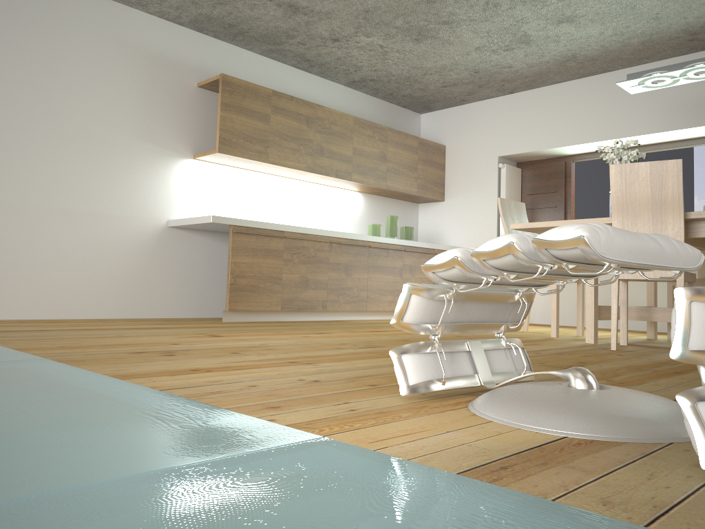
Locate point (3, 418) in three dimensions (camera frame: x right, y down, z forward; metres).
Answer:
(-0.69, 0.34, 1.21)

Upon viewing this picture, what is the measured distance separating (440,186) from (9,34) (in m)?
4.50

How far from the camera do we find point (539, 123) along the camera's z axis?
6.34 m

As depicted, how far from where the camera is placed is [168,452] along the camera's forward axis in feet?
3.29

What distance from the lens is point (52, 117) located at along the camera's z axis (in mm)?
4382

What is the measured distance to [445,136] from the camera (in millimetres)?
7173

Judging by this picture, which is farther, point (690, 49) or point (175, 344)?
point (690, 49)

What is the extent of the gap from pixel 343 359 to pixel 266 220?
11.3 feet

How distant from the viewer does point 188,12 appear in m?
4.89

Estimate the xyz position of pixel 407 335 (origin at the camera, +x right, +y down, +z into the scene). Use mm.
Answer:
(359, 575, 3950)

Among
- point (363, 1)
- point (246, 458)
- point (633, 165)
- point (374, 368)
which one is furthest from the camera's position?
point (363, 1)

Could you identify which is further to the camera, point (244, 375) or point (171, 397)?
point (244, 375)

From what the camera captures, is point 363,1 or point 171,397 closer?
point 171,397

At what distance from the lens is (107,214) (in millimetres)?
4650

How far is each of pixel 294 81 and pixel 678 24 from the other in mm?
3370

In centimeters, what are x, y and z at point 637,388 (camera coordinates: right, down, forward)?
(89, 44, 190)

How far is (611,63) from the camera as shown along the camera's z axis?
564 centimetres

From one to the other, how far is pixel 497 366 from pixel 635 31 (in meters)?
4.26

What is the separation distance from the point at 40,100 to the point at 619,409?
434cm

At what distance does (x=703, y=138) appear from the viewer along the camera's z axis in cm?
561

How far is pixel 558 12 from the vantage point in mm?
4666

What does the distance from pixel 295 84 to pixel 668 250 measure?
5053 millimetres

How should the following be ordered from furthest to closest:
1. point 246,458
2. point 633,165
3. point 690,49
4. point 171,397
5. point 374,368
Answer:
1. point 690,49
2. point 633,165
3. point 374,368
4. point 171,397
5. point 246,458
